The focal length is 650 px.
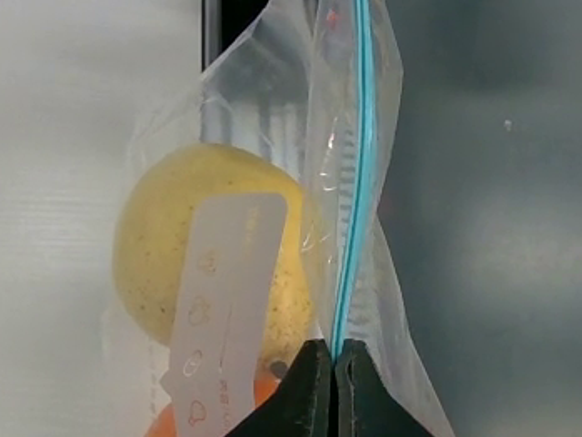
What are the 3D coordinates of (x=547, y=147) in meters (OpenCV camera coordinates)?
(0.233, -0.064, 0.584)

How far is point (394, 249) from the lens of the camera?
503 millimetres

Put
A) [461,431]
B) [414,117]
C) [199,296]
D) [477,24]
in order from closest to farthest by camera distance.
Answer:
[199,296], [461,431], [414,117], [477,24]

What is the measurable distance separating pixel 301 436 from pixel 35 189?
1.276 ft

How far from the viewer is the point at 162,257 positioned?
0.21 m

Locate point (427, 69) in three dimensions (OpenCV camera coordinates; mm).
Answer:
(119, -128, 570)

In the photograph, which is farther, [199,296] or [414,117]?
[414,117]

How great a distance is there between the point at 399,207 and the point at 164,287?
0.34m

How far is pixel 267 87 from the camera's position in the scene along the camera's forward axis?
49.6 centimetres

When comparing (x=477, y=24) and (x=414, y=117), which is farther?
(x=477, y=24)

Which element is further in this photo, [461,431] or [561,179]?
[561,179]

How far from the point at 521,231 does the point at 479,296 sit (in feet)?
0.25

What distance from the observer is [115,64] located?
0.48 metres

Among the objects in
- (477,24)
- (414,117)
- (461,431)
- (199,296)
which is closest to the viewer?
(199,296)

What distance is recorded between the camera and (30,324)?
0.41 m

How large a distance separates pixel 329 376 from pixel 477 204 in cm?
45.1

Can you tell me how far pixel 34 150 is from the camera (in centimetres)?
44.4

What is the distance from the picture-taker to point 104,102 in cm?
47.0

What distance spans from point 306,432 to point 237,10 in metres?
0.47

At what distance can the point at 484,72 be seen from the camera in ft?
1.93

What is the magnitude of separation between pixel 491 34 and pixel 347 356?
1.788 ft

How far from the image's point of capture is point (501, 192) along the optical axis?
1.810ft

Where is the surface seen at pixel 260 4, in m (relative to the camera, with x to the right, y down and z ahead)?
(-0.022, -0.161, 0.509)
